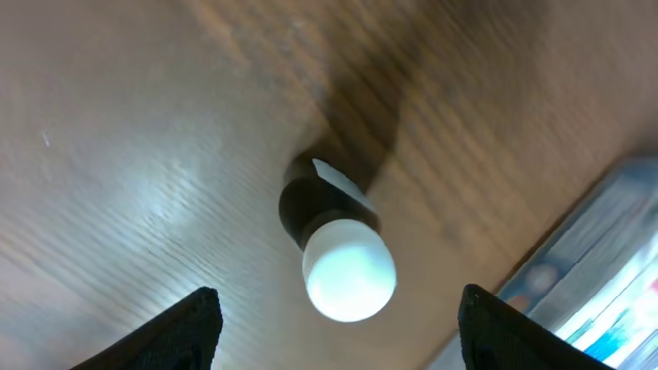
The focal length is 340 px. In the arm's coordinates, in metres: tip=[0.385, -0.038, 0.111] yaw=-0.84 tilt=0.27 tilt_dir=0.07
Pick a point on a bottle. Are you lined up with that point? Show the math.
Bottle: pixel (327, 215)
Going straight down, the gripper lands at: (322, 280)
Offset right in the image ≈ 0.005 m
Offset up in the image ≈ 0.013 m
Image right, in the arm's axes = (cos(yaw), sin(yaw)) = (cos(-0.84), sin(-0.84)) = (0.667, -0.745)
Image up, in the arm's axes = (-sin(yaw), cos(yaw)) = (0.745, 0.667)
Move = offset right · image right + offset up · image up = 0.005 · (0.667, -0.745) + 0.013 · (0.745, 0.667) = (0.013, 0.005) m
Target = tip + move = (0.385, -0.038) + (0.013, 0.005) = (0.398, -0.033) m
Length of the move = √(0.013² + 0.005²) = 0.014 m
Lined up (within 0.02 m)? 0.014 < 0.02, so yes
